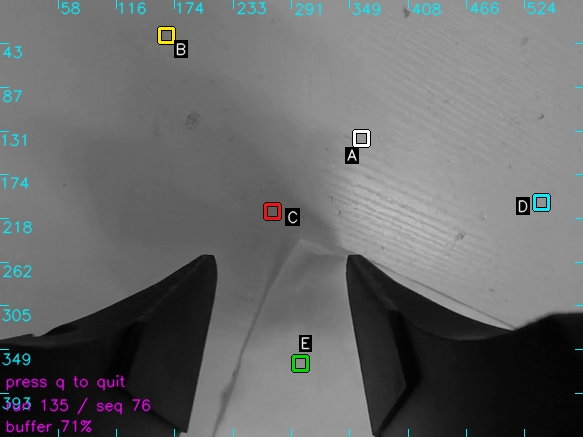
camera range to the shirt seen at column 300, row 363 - 182 mm
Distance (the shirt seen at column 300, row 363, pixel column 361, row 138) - 115 mm
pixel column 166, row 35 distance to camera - 143 mm
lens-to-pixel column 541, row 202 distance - 170 mm
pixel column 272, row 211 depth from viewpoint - 162 mm
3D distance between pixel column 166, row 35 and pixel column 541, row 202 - 186 mm
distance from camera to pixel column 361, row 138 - 158 mm
